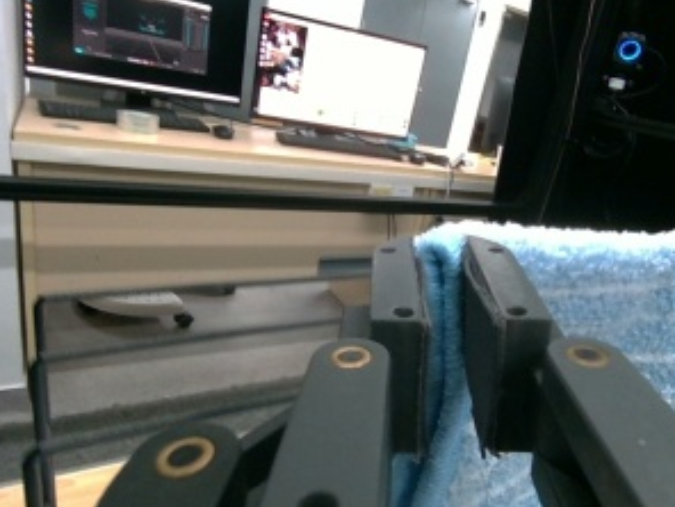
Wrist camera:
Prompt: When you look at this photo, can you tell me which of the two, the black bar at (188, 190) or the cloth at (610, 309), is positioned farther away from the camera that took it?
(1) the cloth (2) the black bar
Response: (2)

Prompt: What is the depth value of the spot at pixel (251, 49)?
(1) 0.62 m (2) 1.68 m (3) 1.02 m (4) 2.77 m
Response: (2)

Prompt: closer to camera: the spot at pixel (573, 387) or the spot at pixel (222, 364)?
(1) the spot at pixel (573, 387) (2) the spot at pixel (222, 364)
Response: (1)

